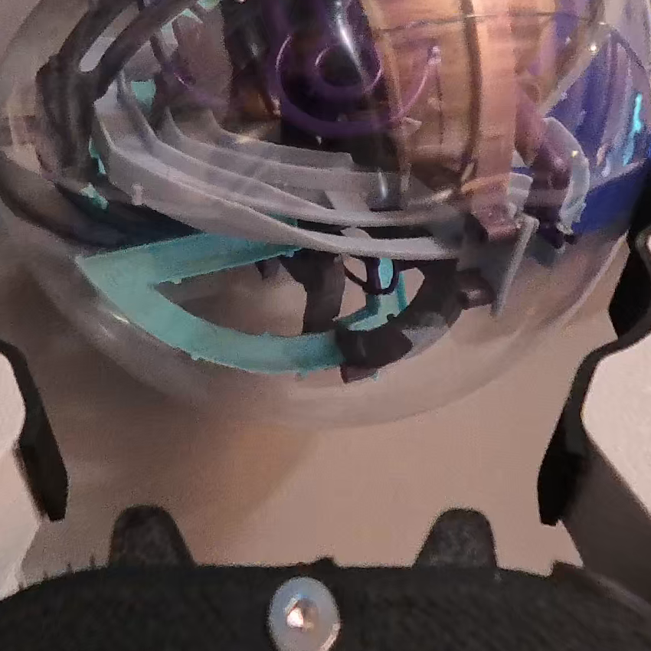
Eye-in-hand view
greater camera distance (the ball at 299,91, the spot at 262,415) - The spot at 262,415.
greater camera distance (the spot at 367,197, the spot at 376,642) - The spot at 367,197.
greater camera distance (the spot at 129,452, the spot at 451,131) - The spot at 129,452.
greater camera distance (the spot at 262,205, the spot at 149,637) - The spot at 262,205.
